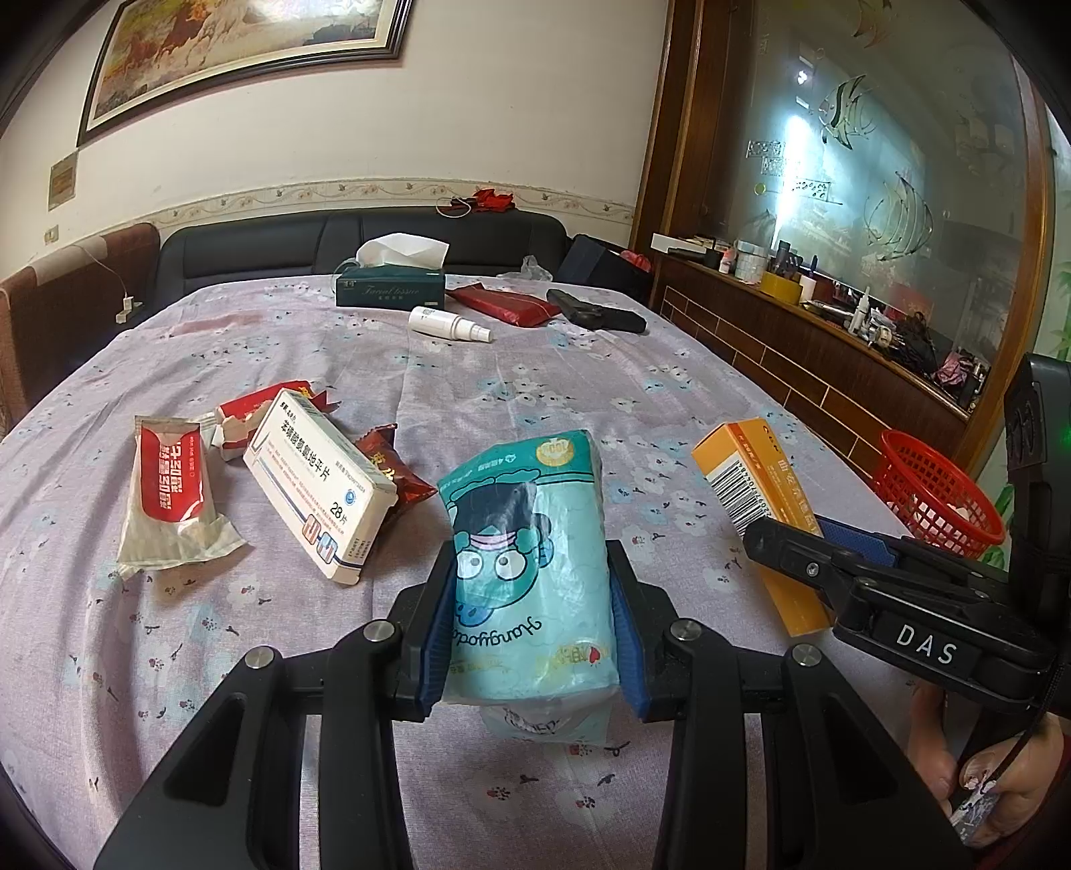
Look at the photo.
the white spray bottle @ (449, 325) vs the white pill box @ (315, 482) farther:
white spray bottle
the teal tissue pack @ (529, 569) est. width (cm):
4.0
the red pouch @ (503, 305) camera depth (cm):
53.0
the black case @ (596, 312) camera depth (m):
0.554
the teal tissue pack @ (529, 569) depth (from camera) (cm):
9.9
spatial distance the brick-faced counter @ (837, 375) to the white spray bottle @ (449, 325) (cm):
74.4
